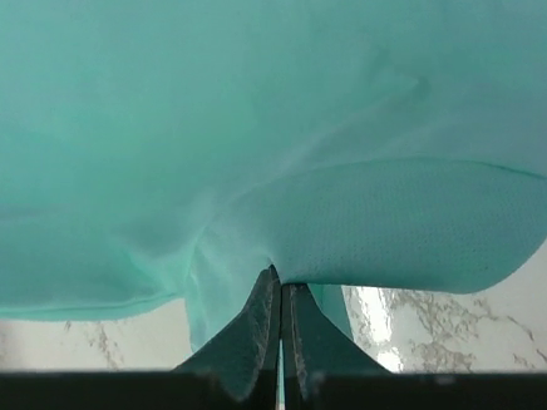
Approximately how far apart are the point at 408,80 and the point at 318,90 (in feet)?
0.169

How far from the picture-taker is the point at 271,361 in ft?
0.271

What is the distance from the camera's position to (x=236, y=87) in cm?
30.4

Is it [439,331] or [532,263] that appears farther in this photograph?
[439,331]

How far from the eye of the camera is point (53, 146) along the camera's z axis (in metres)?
0.387

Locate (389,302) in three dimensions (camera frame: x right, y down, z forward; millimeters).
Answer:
(67, 57, 280)

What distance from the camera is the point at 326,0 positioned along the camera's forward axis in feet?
0.887

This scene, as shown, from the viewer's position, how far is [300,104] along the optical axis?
0.287 m

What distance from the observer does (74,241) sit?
1.238ft

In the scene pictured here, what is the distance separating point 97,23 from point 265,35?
5.29 inches

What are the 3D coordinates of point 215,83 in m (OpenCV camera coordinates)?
(-0.036, -0.076, 0.311)

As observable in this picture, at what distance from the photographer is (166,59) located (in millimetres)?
325

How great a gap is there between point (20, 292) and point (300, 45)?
10.84 inches

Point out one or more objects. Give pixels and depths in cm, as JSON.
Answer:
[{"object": "teal t-shirt", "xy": [266, 75], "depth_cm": 29.4}]

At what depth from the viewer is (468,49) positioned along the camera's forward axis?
240 millimetres

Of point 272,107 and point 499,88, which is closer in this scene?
point 499,88

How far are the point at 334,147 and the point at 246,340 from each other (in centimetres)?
19.5

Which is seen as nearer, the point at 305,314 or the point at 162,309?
the point at 305,314
